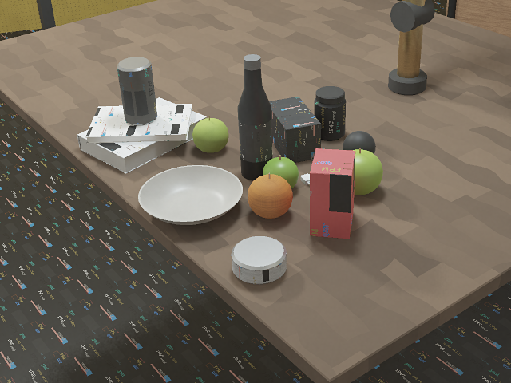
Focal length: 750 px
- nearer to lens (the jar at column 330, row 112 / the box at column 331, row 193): the box
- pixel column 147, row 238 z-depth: 2.8 metres
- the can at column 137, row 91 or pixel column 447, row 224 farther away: the can at column 137, row 91
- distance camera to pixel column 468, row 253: 1.2 metres
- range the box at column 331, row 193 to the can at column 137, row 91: 0.5 metres
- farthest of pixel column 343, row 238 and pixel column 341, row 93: pixel column 341, row 93
